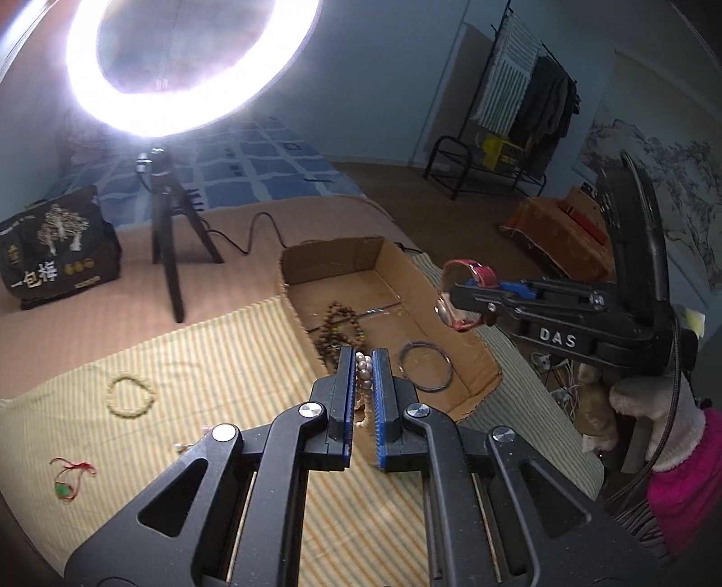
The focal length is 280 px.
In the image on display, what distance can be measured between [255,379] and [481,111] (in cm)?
188.9

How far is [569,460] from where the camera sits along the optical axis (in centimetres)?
25.2

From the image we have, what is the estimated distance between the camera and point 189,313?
29.7 centimetres

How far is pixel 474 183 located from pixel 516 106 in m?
0.799

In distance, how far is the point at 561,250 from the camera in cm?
121.3

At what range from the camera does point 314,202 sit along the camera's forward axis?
0.550 m

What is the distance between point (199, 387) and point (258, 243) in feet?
0.826

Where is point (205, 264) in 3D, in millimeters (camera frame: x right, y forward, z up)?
(-228, 360, 30)

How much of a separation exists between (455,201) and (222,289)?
1.653m

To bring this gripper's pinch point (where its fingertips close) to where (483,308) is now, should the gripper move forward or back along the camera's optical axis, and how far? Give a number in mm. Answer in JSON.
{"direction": "forward", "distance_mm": 31}

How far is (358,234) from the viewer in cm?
50.1

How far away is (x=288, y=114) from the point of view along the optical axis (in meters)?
1.310

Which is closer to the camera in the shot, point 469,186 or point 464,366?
point 464,366

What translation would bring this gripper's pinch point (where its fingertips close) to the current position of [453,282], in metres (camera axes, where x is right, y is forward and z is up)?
(0.070, 0.072, 0.036)

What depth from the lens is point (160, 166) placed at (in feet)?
0.703

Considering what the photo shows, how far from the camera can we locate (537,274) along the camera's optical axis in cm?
129.7

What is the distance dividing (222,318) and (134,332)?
0.395 feet

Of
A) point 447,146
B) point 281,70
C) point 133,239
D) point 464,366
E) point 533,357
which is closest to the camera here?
point 281,70

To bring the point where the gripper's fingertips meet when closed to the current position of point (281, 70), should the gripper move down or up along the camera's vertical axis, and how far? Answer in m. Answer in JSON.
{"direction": "up", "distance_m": 0.223}

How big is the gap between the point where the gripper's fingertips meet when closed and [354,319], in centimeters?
18.9

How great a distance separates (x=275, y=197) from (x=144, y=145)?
360 mm

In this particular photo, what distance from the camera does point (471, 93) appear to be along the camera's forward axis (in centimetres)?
168.8

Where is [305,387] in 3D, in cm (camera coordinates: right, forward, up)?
(-5.7, 26.7, -10.5)

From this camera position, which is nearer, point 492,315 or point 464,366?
point 492,315

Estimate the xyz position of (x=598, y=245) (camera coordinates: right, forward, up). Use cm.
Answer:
(137.8, 116.6, 22.6)

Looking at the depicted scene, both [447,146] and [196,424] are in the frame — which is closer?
[196,424]

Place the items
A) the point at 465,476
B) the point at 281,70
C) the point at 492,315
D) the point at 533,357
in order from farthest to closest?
the point at 533,357 → the point at 281,70 → the point at 492,315 → the point at 465,476
